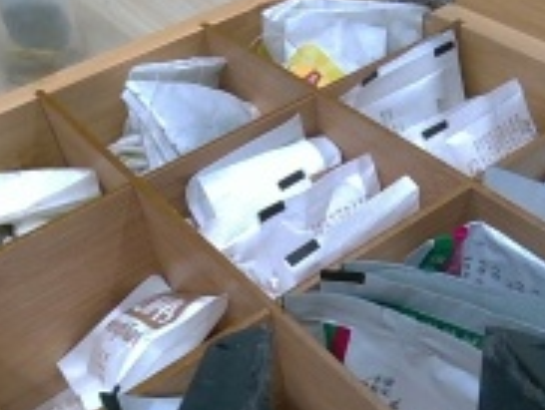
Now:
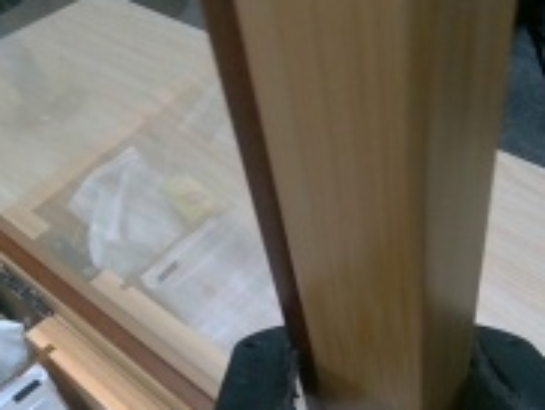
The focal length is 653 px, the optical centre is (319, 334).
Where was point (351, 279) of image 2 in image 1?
out of view
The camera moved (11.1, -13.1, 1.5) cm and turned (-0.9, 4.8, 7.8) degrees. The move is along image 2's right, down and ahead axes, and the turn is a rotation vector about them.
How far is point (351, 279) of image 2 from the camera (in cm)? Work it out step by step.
In image 1: out of view, so can't triangulate
Estimated depth ≈ 7.5 cm
